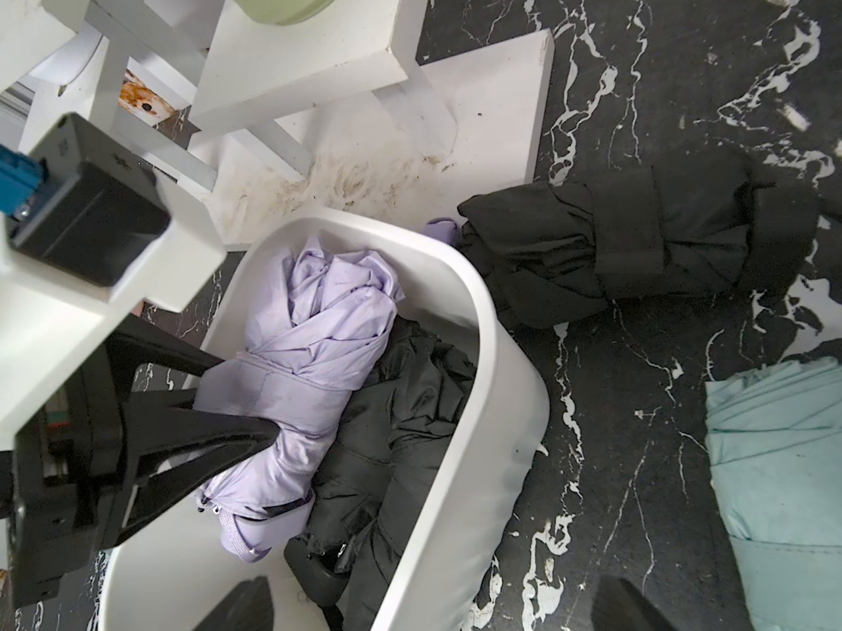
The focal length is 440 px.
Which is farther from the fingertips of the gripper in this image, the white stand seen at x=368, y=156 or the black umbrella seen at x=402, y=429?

white stand

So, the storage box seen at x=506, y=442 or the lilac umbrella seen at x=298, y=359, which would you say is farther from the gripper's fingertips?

lilac umbrella

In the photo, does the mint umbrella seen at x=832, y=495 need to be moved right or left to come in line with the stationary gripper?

left

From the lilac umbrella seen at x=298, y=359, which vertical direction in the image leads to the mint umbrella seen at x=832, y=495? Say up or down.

down

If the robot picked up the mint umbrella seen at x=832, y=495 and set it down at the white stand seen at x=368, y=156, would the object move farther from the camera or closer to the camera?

farther

